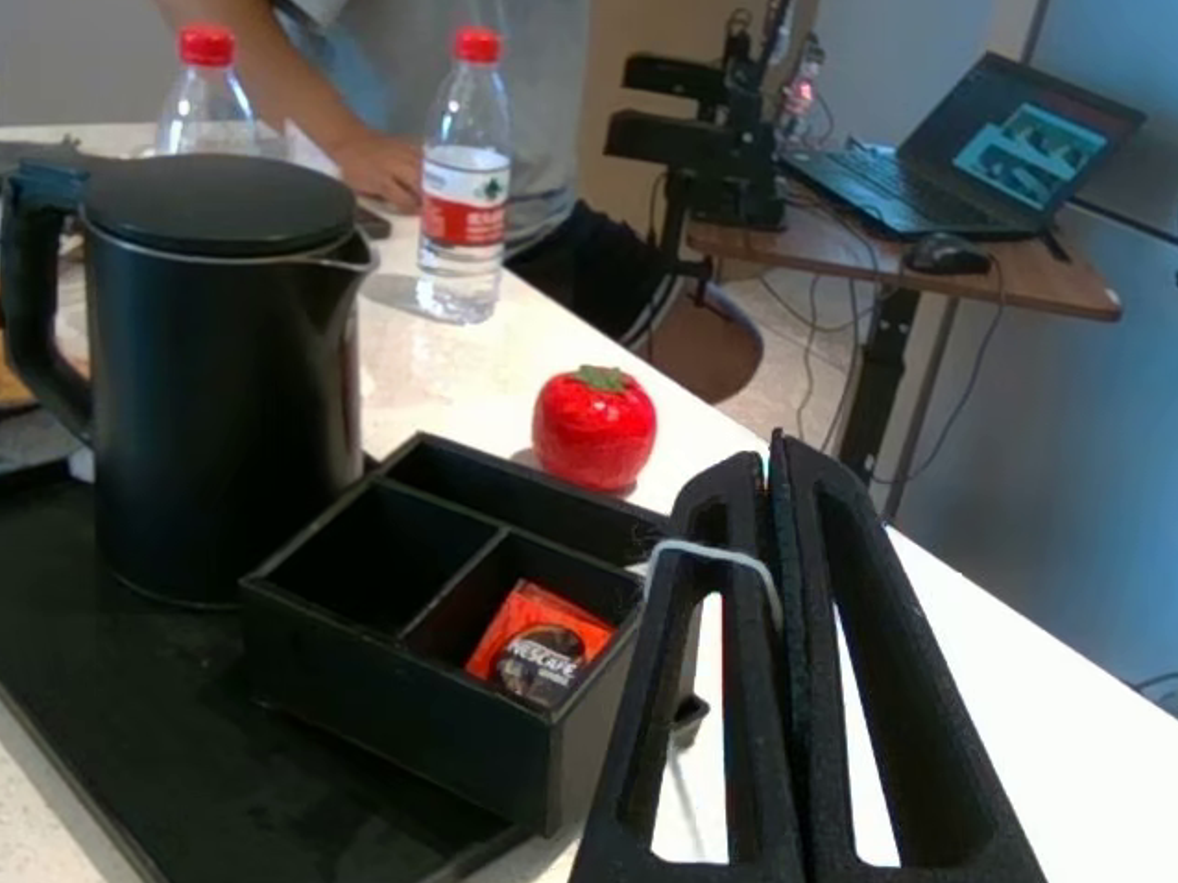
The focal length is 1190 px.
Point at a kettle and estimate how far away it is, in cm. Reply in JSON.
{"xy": [211, 411], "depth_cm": 53.0}
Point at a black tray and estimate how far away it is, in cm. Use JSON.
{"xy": [292, 839], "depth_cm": 46.9}
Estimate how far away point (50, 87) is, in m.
2.027
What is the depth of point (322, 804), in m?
0.487
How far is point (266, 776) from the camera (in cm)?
49.6
